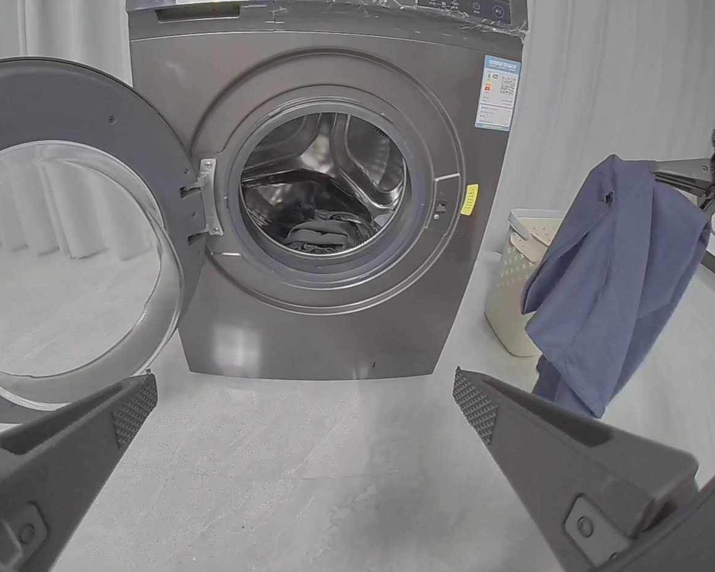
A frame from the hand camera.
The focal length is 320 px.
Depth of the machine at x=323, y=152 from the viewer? About 71.0 centimeters.
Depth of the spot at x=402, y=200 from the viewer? About 54.7 centimeters.
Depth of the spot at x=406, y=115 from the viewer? About 42.9 centimeters.
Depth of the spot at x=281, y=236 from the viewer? About 76.8 centimeters.
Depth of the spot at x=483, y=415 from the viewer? About 9.8 centimeters.
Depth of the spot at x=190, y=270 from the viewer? About 44.5 centimeters.
